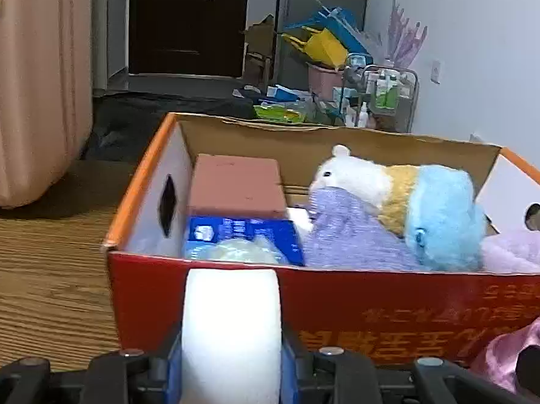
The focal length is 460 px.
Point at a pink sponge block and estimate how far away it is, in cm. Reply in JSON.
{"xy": [239, 187], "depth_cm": 34.8}
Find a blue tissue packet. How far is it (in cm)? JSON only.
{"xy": [202, 228], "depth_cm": 30.2}
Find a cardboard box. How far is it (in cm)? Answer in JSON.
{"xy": [398, 318], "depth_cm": 20.6}
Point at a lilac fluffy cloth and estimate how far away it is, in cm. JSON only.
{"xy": [519, 250], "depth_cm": 26.8}
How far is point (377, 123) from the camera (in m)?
1.89
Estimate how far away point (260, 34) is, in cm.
397.1
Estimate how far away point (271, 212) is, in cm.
32.2
